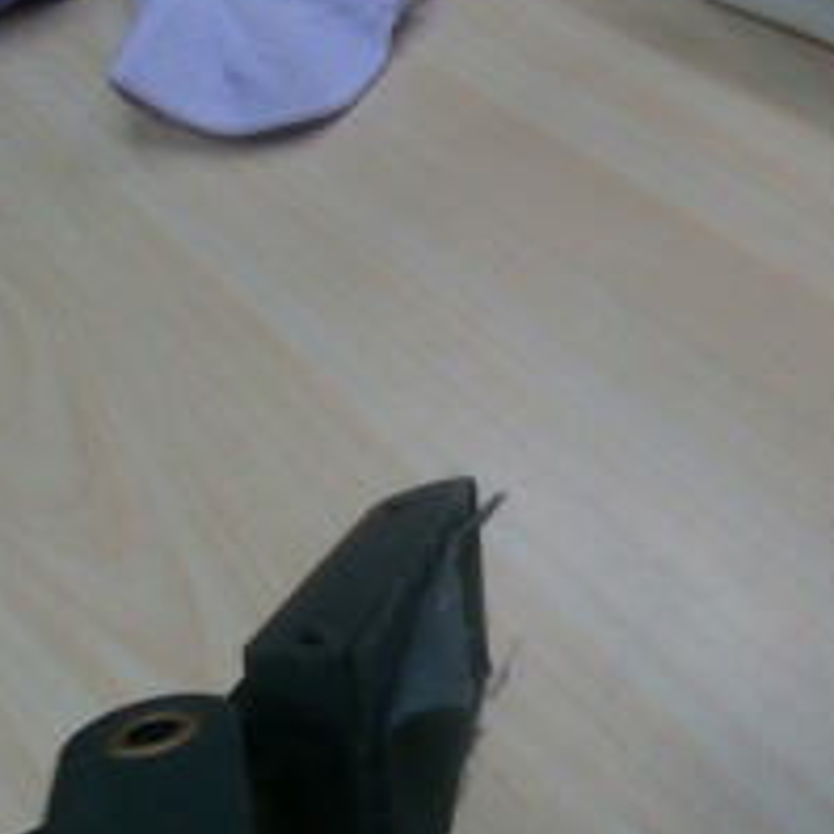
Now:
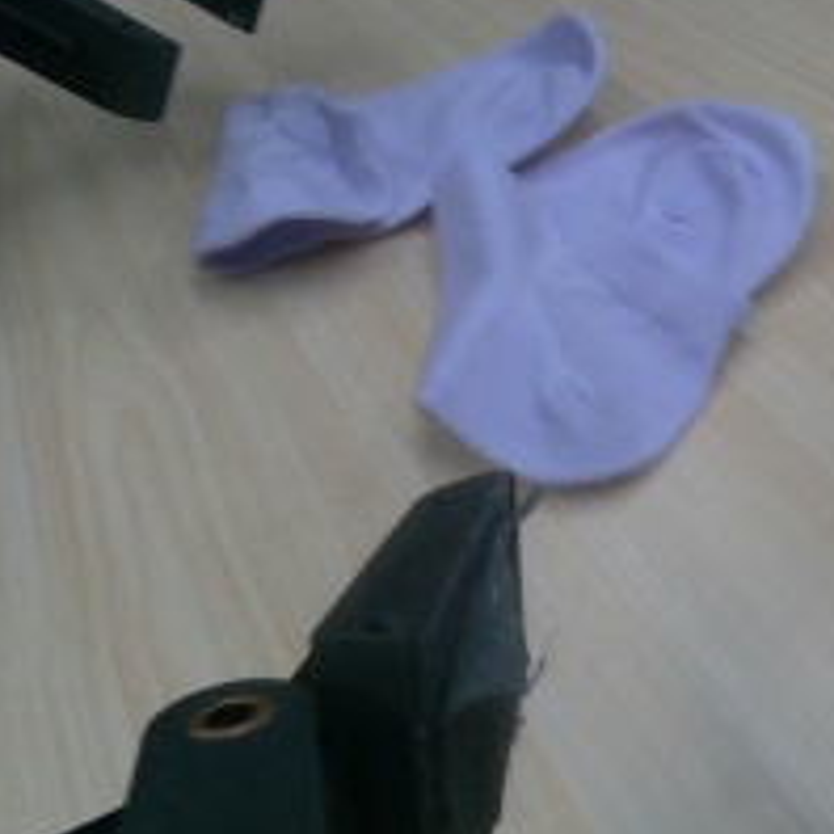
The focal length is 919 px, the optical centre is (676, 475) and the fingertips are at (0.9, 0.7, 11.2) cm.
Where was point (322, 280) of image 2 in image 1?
[21, 33]
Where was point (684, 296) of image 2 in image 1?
out of view
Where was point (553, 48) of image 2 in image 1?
out of view
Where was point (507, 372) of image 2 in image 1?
[193, 49]
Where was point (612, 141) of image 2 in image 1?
out of view
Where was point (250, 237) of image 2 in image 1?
out of view
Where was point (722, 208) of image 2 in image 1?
out of view
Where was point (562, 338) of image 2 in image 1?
[241, 19]
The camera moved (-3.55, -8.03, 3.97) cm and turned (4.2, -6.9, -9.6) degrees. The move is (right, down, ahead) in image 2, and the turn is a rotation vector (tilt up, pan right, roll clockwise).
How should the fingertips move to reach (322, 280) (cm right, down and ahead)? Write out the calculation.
In image 1: (21, 33)
Lens distortion: small
Corrected for the turn = (21, 33) rotated by (-4.2, 6.9, 9.6) degrees = (260, 56)
Disparity in y = 56 - 280 = -224 px
Pixels from centre = 56 - 475 = -419 px
Depth = (focal length · move down - pixels from centre · move ahead) / disparity = (919 · (-8.03) - (-419) · 3.97) / (-224) = (-7379.57 - (-1663.43)) / (-224) = -5716.14 / (-224) = 25.5 cm
Right of the camera = (x - centre x) · depth / focal length = (322 - 676) · 25.5 / 919 = -9.8 cm
Down from the camera = (y - centre y) · depth / focal length = (280 - 475) · 25.5 / 919 = -5.4 cm
Offset = (right, down, depth) - fingertips = (-9.8, -5.4, 25.5) - (0.9, 0.7, 11.2) = (-10.7, -6.1, 14.3) cm
If I closed now, would that point be between the fingertips? no
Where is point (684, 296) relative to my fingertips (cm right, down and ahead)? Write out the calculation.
In image 1: out of view, so can't triangulate
Depth by eye ≈ 22.0 cm
Right of the camera = (x - centre x) · depth / focal length = (684 - 676) · 22.0 / 919 = 0.2 cm
Down from the camera = (y - centre y) · depth / focal length = (296 - 475) · 22.0 / 919 = -4.3 cm
Offset = (right, down, depth) - fingertips = (0.2, -4.3, 22.0) - (0.9, 0.7, 11.2) = (-0.7, -5.0, 10.8) cm
If I closed now, would that point be between the fingertips? no
